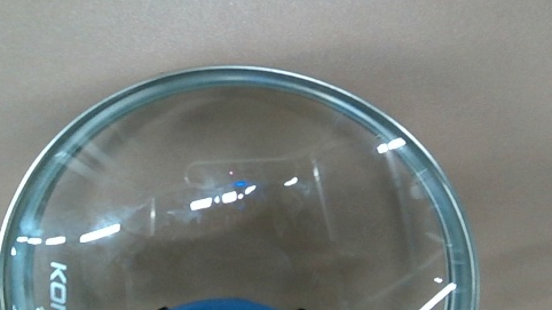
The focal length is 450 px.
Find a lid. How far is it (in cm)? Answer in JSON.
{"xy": [261, 185], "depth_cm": 20.0}
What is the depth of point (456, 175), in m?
0.205
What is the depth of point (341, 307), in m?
0.212
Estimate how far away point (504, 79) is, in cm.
19.5
